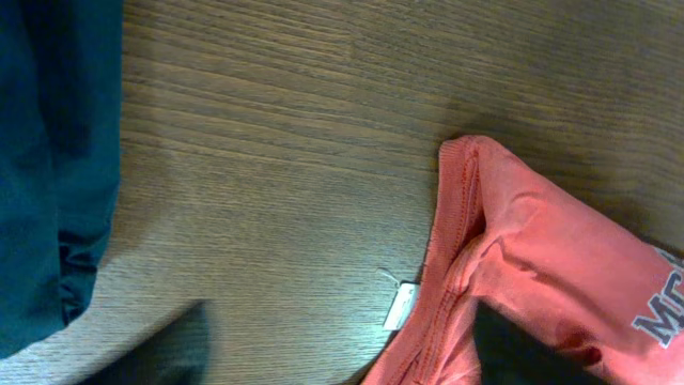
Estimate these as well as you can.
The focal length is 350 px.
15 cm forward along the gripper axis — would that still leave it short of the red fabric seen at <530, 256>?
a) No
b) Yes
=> a
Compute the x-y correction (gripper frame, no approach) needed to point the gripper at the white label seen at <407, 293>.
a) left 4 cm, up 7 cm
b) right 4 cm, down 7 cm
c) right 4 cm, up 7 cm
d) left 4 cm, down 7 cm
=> b
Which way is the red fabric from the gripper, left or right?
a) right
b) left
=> a
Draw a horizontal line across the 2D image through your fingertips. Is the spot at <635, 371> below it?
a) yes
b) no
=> a
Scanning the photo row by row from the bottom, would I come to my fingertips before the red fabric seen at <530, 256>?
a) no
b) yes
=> b
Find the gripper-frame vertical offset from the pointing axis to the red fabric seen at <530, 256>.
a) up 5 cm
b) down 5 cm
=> b
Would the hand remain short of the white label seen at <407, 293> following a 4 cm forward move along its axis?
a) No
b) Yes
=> b
